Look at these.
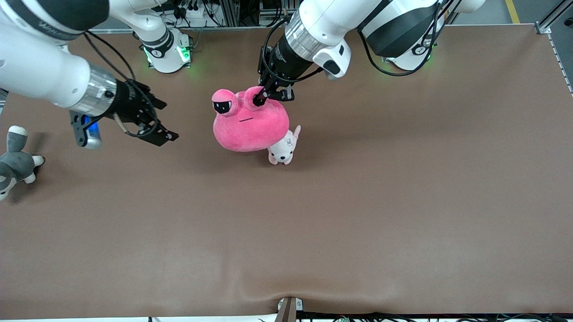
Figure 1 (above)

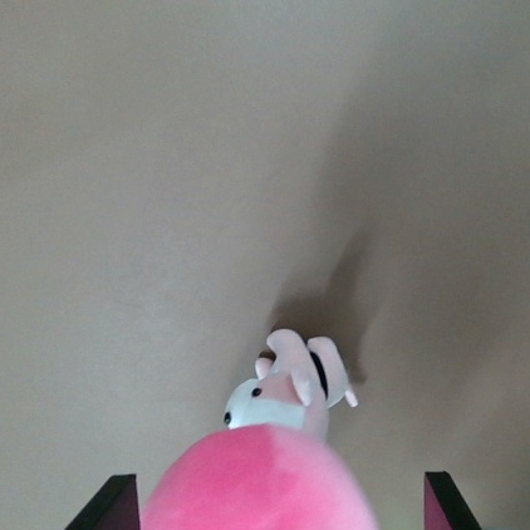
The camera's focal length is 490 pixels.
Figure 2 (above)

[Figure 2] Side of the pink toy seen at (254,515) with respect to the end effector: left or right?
left
